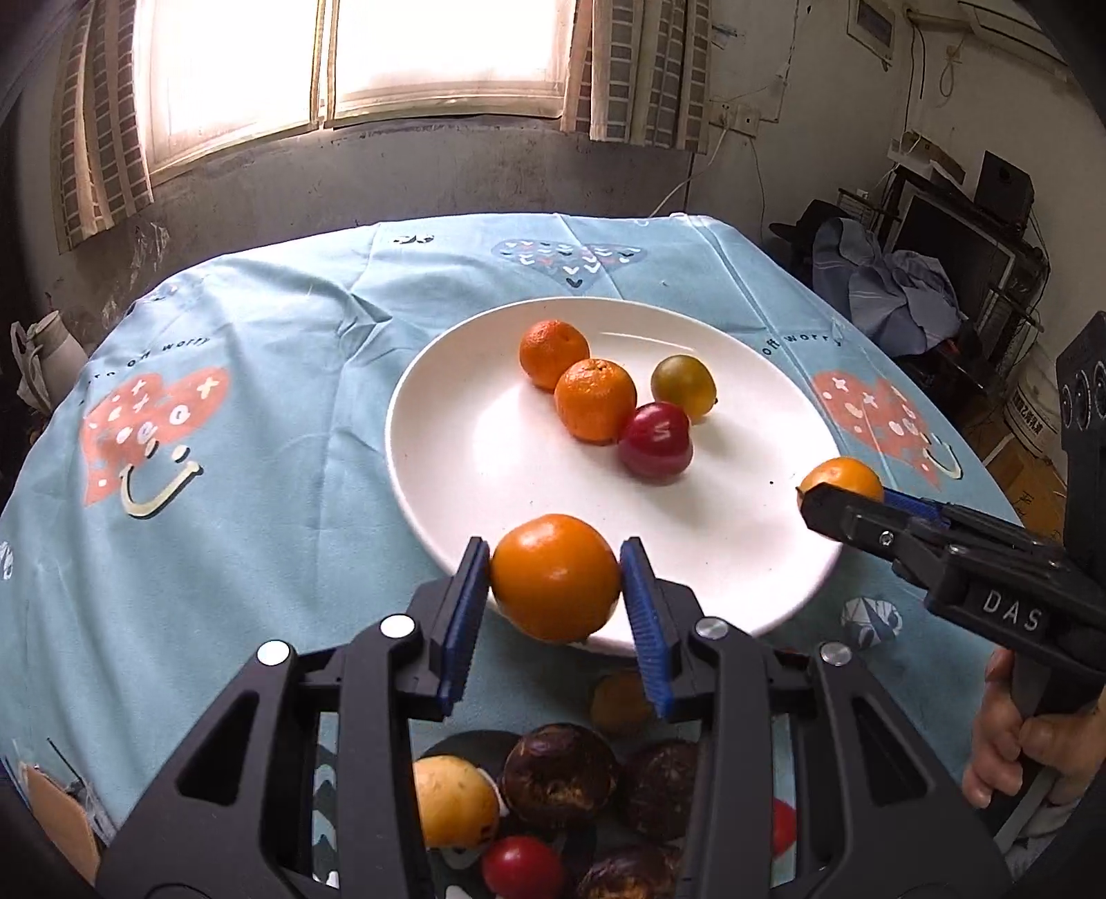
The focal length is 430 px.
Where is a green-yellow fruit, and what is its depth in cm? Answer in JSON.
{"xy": [683, 386], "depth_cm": 24.2}
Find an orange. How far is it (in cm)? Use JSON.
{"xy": [555, 578], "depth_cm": 10.6}
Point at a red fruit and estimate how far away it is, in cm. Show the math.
Location: (655, 441)
Opposite edges: (640, 479), (677, 406)
Span in pixels = sqrt((677 - 640)^2 + (479 - 406)^2) = 82 px
Physical span ≈ 4.2 cm
Distance from the camera = focal length * physical span / span in pixels = 430 * 4.2 / 82 = 22.0 cm
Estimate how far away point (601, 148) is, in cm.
85.4
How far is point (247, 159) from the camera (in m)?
0.62
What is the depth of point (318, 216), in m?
0.79
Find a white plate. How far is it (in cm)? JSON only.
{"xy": [471, 471], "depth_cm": 21.6}
